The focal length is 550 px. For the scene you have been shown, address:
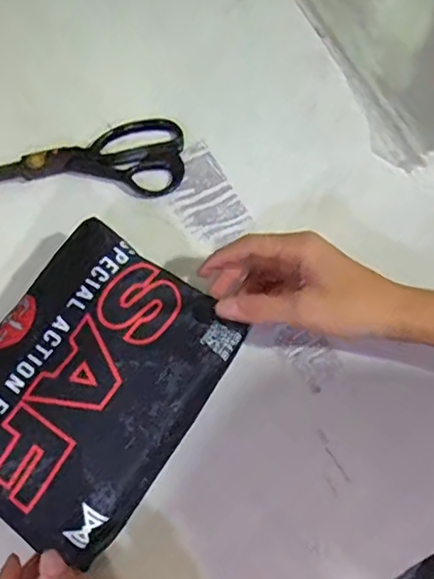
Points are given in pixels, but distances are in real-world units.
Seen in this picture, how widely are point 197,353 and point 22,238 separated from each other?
0.672 feet

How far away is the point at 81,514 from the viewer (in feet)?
1.135

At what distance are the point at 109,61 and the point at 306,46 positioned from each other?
0.621 ft

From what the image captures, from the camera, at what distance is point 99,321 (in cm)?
38.2

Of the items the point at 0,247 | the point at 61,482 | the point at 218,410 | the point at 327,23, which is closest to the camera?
the point at 61,482

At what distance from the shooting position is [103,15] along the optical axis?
592 millimetres

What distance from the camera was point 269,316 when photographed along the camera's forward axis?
389 mm

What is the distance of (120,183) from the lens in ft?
1.654

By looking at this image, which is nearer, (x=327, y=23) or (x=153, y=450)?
(x=153, y=450)

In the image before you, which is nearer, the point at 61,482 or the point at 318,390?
the point at 61,482

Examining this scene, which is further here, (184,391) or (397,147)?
(397,147)

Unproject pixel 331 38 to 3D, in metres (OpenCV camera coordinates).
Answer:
(0.107, -0.233, 0.570)

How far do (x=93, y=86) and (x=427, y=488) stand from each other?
45.6 centimetres

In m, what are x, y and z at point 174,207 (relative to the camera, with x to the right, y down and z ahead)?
(-0.038, -0.069, 0.499)

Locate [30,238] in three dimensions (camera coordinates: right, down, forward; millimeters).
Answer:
(-164, -43, 488)

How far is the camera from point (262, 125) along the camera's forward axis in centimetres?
53.8

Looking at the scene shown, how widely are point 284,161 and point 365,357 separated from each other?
0.638ft

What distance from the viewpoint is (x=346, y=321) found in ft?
1.262

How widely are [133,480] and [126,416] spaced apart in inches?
1.67

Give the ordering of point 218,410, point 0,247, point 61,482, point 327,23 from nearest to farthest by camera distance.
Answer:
point 61,482 → point 218,410 → point 0,247 → point 327,23

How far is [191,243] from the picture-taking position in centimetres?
48.1

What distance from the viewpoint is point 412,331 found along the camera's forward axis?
0.380 m
